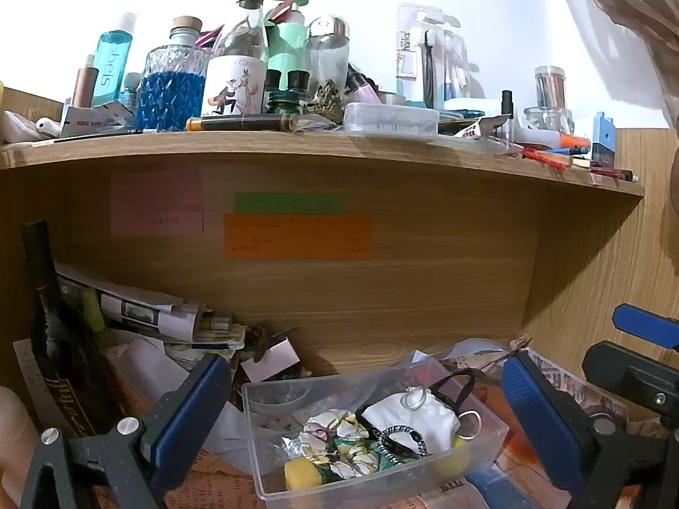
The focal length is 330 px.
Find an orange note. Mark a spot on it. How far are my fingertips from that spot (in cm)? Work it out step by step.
Where the fingertips would meet: at (366, 349), depth ≈ 13.1 cm
Orange note: at (264, 237), depth ≈ 43.0 cm
Ahead = object depth − fingertip depth = 43.0 − 13.1 = 29.9 cm
Right of the fingertips ≈ -13.9 cm
Down from the fingertips ≈ -7.0 cm
Distance = √(ahead² + right² + down²) = √(29.9² + (-13.9)² + (-7.0)²) = 33.7 cm
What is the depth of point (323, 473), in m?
0.25
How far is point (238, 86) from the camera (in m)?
0.21
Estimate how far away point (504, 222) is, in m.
0.52
